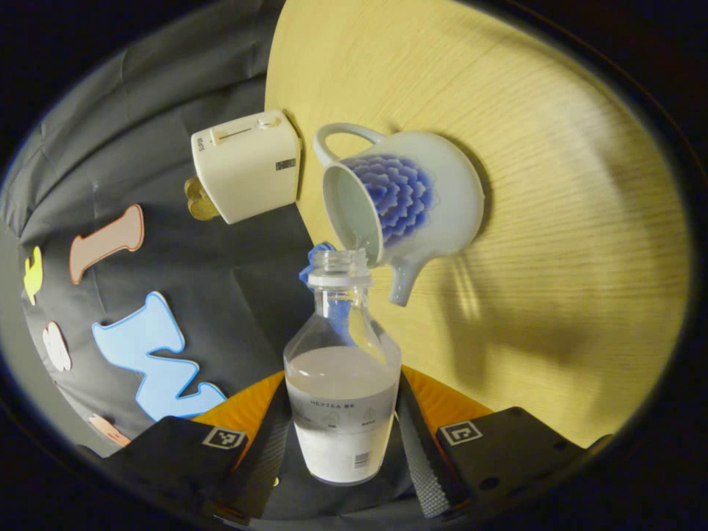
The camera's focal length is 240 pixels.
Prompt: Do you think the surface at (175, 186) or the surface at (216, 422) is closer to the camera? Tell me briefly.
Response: I'd say the surface at (216, 422).

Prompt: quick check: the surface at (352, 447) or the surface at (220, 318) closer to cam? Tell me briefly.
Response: Going with the surface at (352, 447).

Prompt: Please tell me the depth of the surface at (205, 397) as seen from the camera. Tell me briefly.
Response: Estimated at 39.2cm.

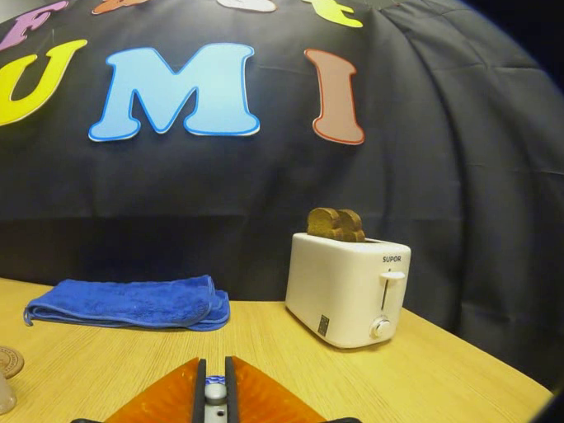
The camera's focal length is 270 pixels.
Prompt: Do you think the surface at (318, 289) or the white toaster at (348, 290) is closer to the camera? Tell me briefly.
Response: I'd say the white toaster at (348, 290).

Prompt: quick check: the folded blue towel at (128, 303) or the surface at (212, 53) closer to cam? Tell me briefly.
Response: Going with the folded blue towel at (128, 303).

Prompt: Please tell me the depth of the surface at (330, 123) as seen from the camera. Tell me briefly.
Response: Estimated at 59.1cm.

